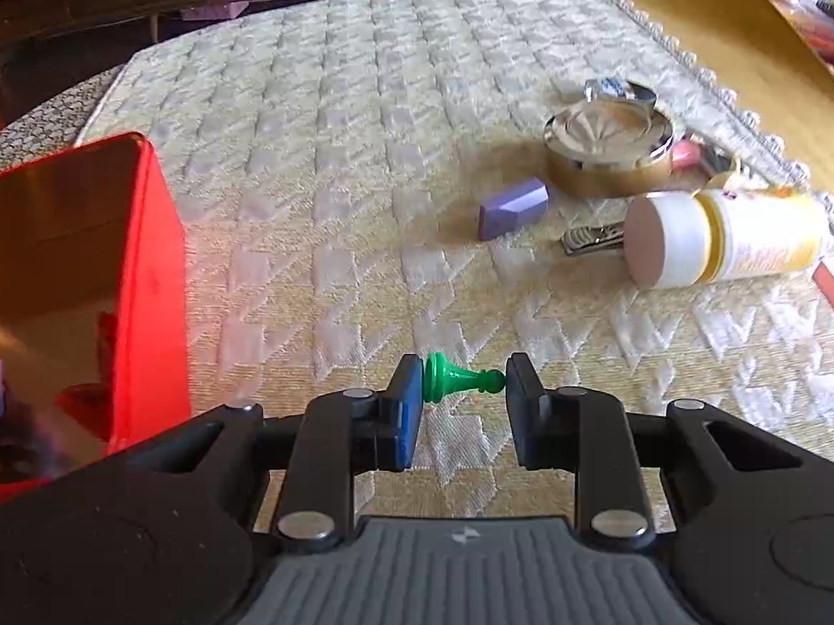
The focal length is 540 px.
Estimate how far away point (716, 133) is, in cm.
35.9
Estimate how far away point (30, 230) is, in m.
0.230
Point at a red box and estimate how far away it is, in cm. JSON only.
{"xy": [54, 262], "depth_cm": 23.4}
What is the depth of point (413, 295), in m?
0.243
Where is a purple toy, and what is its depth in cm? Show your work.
Pixel: (523, 204)
Edge pixels: (478, 223), (547, 194)
Span in pixels = √((547 - 478)² + (223 - 194)²) = 75 px
Real span ≈ 3.9 cm
Depth = focal length × real span / span in pixels = 540 × 3.9 / 75 = 28.1 cm
